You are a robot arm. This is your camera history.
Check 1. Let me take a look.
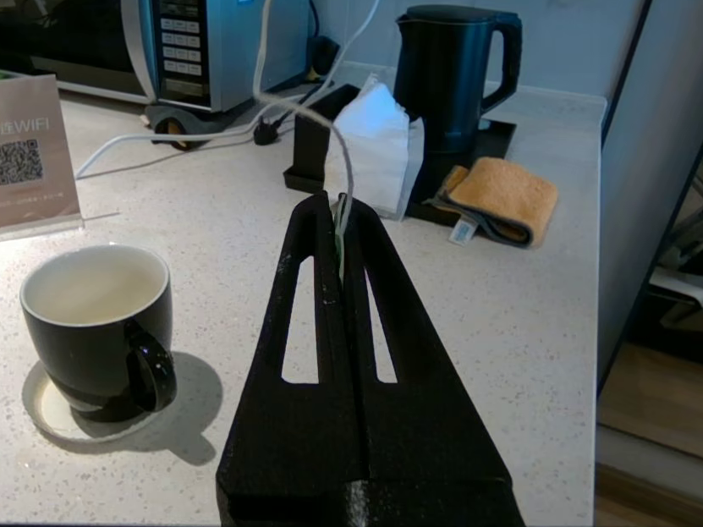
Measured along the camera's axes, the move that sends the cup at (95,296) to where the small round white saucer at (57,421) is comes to 0.020 metres left, 0.082 metres down and 0.016 metres back.
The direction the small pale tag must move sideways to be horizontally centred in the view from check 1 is right.
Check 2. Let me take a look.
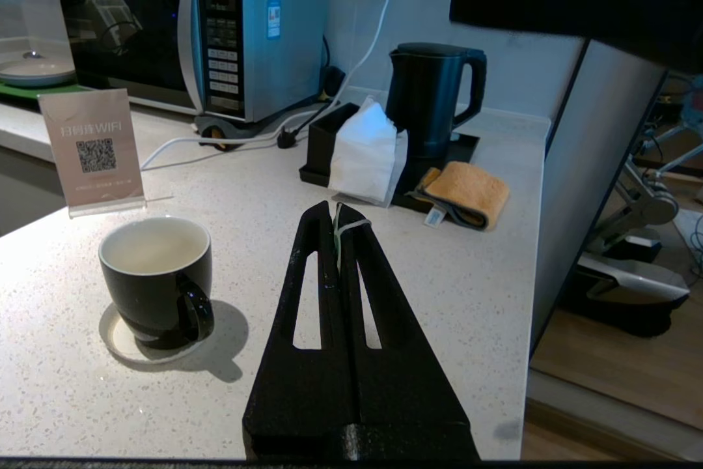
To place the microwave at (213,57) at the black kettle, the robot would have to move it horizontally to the right in the image.
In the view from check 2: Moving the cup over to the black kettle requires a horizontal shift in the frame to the right.
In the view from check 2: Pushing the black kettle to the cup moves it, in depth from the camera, closer
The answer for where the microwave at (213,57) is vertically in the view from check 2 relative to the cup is up.
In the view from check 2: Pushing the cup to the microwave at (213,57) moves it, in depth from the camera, farther
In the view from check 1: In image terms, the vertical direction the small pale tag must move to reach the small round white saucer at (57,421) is down.
